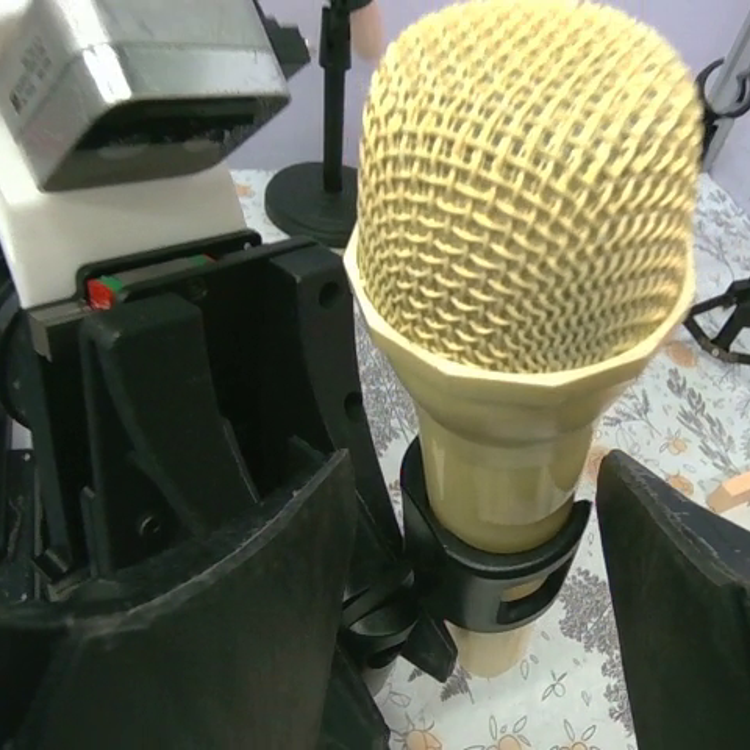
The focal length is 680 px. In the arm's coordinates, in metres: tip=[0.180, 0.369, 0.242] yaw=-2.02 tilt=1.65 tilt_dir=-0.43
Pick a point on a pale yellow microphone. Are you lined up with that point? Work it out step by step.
Pale yellow microphone: at (521, 235)
Going straight down, the gripper lands at: (474, 465)
Offset right in the image ≈ -0.011 m, ignoring height (the point only appears right of the landing spot because of the viewpoint)
Offset up in the image ≈ -0.022 m, ignoring height (the point only appears above the landing spot because of the viewpoint)
Image right, in the arm's axes = (cos(yaw), sin(yaw)) = (cos(-2.02), sin(-2.02)) = (-0.434, -0.901)
Image up, in the arm's axes = (-sin(yaw), cos(yaw)) = (0.901, -0.434)
Move = offset right · image right + offset up · image up = -0.011 · (-0.434, -0.901) + (-0.022) · (0.901, -0.434) = (-0.015, 0.019) m
Target = tip + move = (0.180, 0.369) + (-0.015, 0.019) = (0.165, 0.388) m
Distance to move = √((-0.015)² + 0.019²) = 0.024 m
Lined up (within 0.02 m)? 0.024 ≥ 0.02, so no
